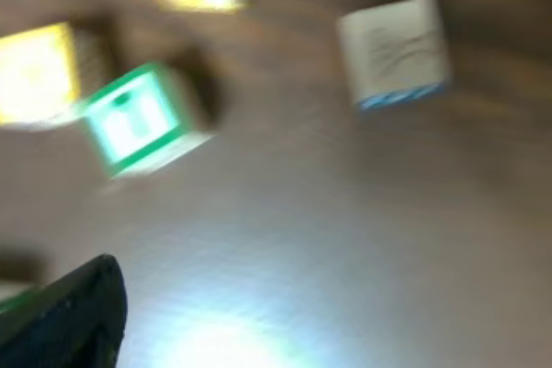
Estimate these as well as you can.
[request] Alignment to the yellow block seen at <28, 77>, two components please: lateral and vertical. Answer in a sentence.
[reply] Move the gripper 4.3 inches to the left and 0.1 inches up.
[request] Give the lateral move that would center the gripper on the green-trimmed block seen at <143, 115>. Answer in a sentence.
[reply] I'd say 2.6 inches to the left.
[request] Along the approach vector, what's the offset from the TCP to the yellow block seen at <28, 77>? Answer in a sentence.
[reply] I'd say 4.0 inches.
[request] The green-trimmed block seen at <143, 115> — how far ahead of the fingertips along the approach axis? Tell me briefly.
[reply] 3.6 inches.
